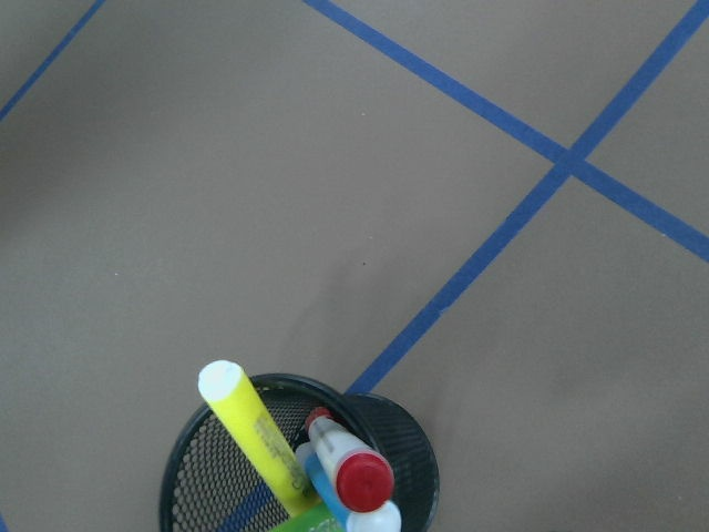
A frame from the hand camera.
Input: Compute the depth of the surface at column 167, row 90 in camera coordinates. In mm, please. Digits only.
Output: 385
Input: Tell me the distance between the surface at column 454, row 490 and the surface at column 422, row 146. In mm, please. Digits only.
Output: 187
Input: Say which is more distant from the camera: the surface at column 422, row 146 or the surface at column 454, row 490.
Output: surface at column 422, row 146
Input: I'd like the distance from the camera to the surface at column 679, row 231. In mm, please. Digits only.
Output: 243
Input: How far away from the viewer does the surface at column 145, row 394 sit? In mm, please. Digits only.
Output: 320
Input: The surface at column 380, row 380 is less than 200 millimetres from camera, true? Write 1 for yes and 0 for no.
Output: 0
